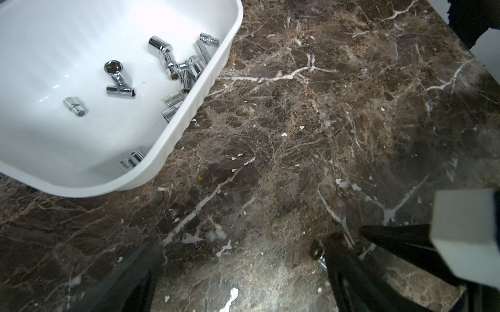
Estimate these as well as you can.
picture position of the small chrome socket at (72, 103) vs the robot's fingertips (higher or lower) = higher
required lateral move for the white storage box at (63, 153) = left
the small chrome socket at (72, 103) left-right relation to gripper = left
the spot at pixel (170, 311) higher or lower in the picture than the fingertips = lower
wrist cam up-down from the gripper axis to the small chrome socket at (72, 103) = 1.9 in up
